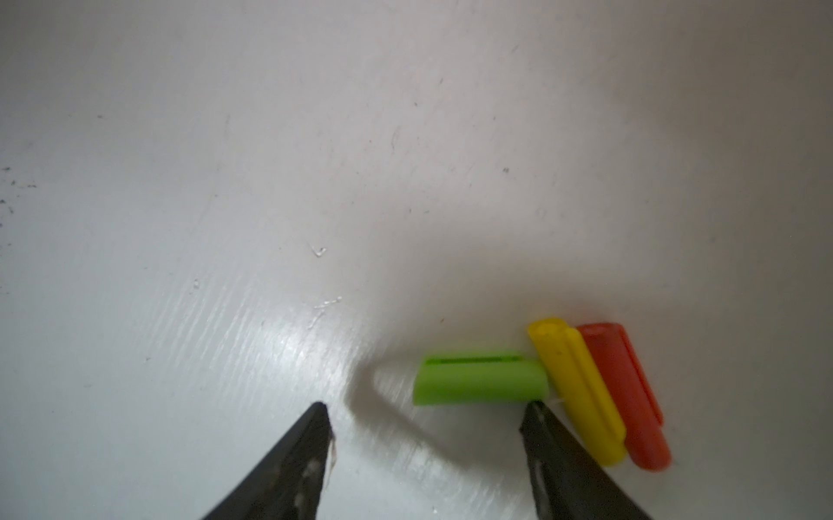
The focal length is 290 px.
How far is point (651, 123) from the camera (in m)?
0.090
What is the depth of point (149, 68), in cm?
11.0
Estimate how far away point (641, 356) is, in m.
0.092
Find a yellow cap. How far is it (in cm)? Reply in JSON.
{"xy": [579, 391], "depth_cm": 8.7}
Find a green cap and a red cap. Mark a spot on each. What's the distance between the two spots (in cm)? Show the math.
Green cap: at (480, 378), depth ≈ 9.1 cm
Red cap: at (626, 395), depth ≈ 8.5 cm
Gap in the image plane ≈ 4.2 cm
Depth gap = 9.1 − 8.5 = 0.6 cm
Distance = √(gap in the image plane² + depth gap²) = √(4.2² + 0.6²) = 4.2 cm
